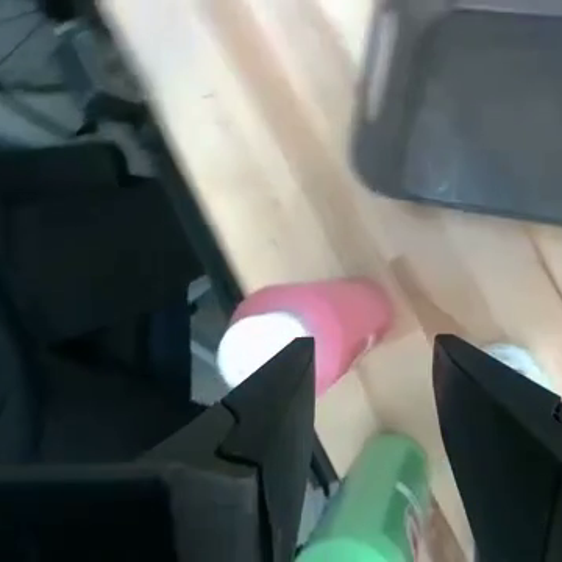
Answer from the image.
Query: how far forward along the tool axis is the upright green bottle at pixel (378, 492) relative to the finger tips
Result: 10.0cm.
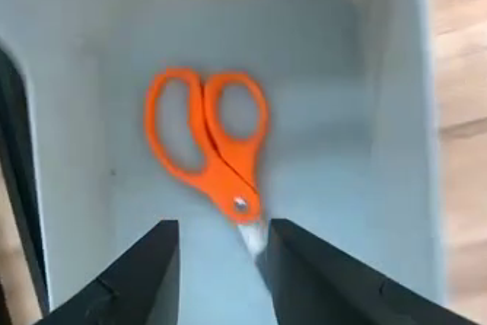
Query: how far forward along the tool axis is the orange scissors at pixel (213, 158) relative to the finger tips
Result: 10.8cm.
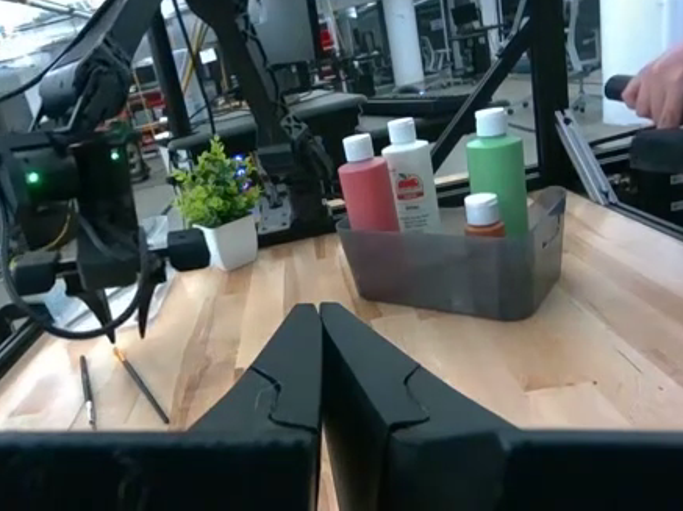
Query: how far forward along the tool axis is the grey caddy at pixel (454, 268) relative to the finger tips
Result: 31.5cm.
